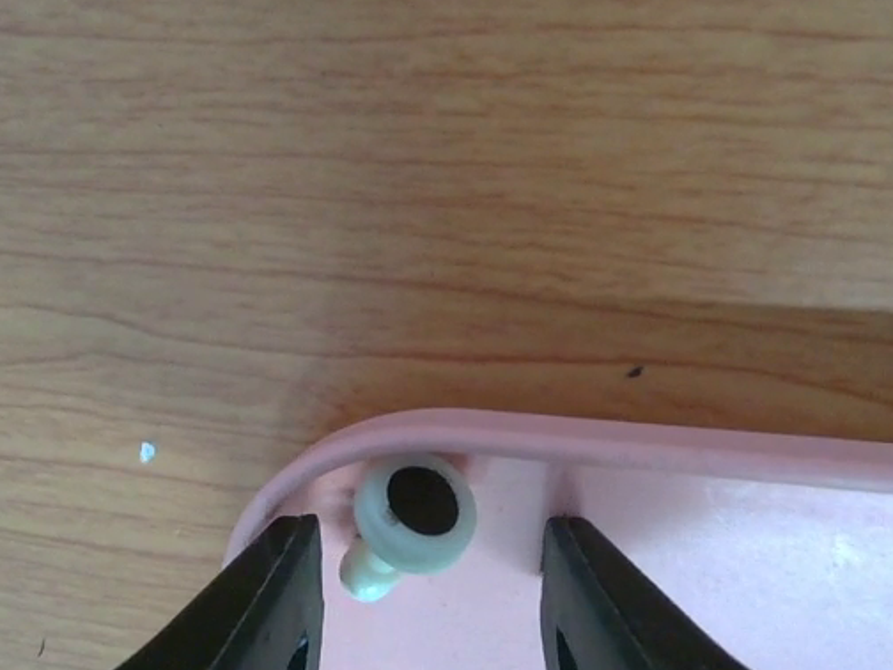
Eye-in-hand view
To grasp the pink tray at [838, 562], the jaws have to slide right.
